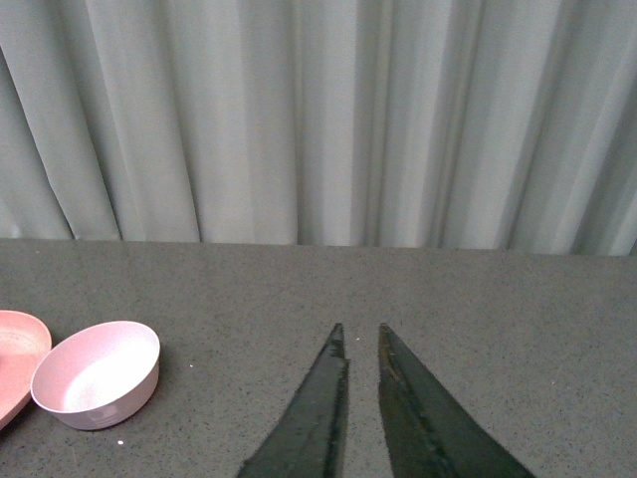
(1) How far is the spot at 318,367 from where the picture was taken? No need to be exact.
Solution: 8 cm.
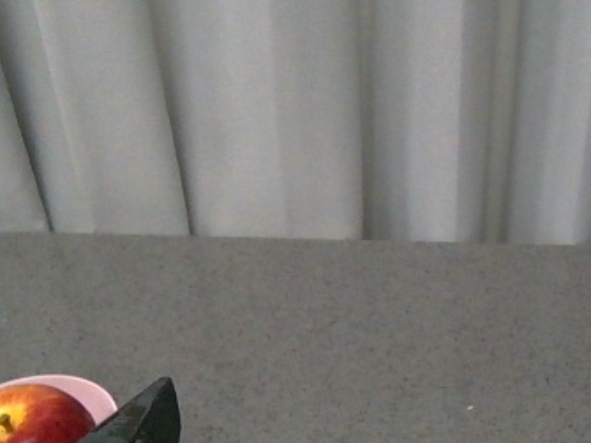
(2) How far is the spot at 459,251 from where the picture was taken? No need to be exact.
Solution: 68 cm.
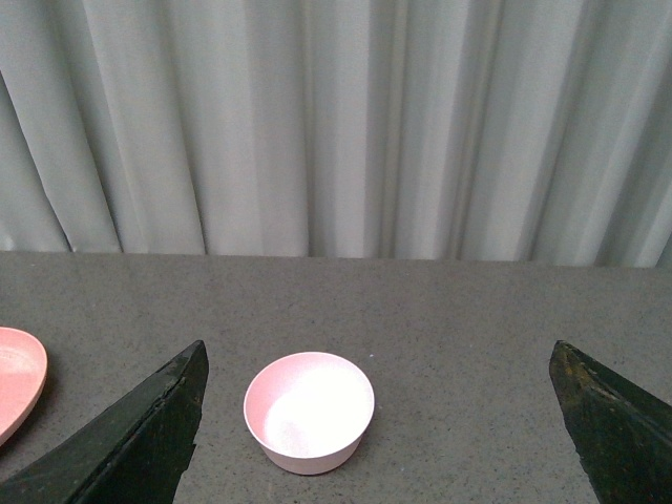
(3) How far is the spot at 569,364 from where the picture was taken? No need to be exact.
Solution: 9 cm.
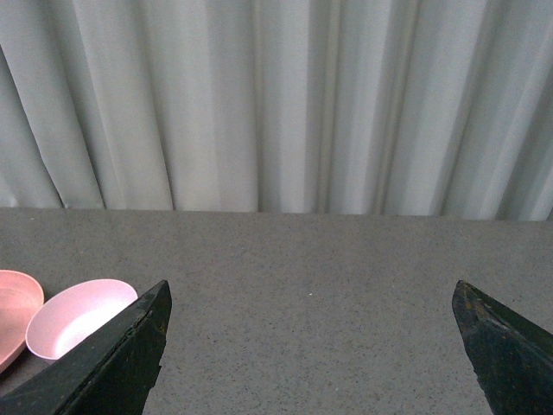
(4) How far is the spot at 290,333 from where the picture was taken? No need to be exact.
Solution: 44 cm.
